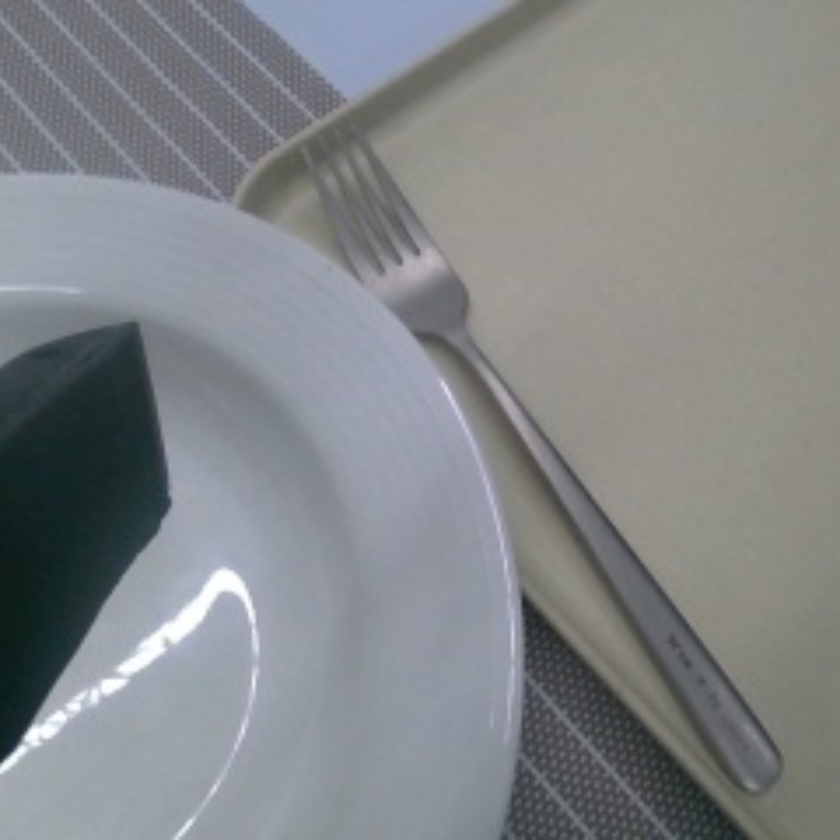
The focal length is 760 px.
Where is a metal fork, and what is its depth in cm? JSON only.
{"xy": [393, 253], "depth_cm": 21.3}
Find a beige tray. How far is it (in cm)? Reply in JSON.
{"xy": [736, 187], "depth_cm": 23.2}
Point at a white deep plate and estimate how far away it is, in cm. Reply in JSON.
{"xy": [285, 701], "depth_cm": 16.3}
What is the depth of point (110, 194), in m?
0.18
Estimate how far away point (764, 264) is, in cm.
22.2
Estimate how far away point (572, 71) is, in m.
0.24
